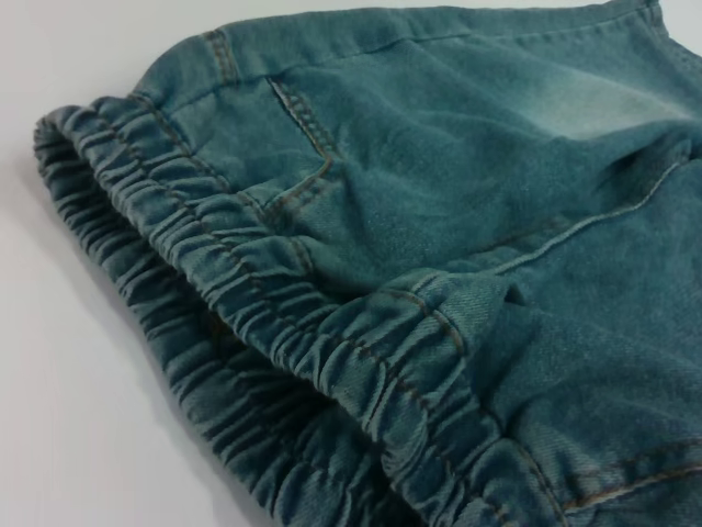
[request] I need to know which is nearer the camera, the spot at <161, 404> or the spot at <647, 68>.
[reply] the spot at <161, 404>
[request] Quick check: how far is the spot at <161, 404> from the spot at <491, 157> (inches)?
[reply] about 6.8 inches
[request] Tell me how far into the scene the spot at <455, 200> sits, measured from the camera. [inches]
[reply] about 10.4 inches
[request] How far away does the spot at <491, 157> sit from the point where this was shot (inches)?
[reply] about 11.3 inches
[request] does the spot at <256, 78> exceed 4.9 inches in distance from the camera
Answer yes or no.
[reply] yes
